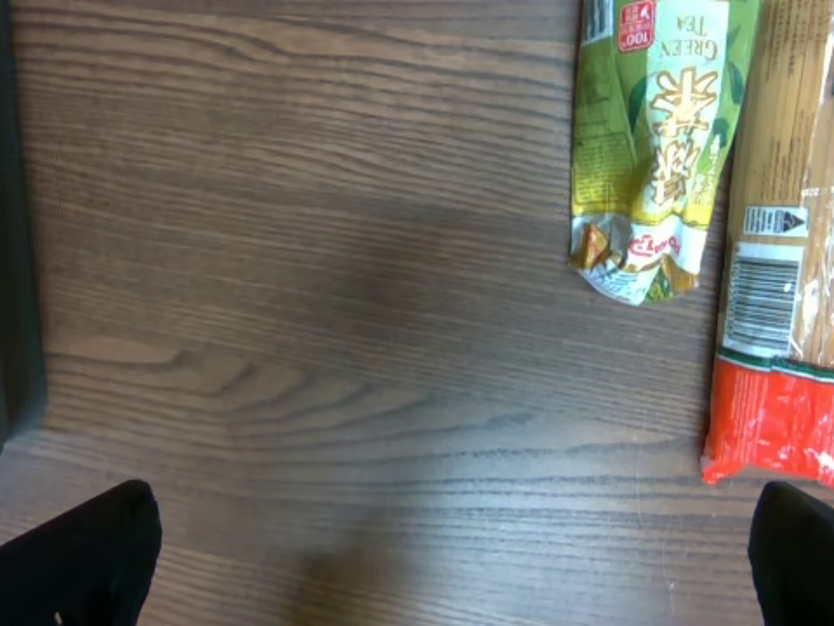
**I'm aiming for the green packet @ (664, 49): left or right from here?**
right

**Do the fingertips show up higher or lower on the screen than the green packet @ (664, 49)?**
lower

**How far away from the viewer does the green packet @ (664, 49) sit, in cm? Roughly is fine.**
19

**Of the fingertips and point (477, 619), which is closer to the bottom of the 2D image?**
point (477, 619)

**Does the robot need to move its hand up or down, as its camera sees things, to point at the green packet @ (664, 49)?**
up

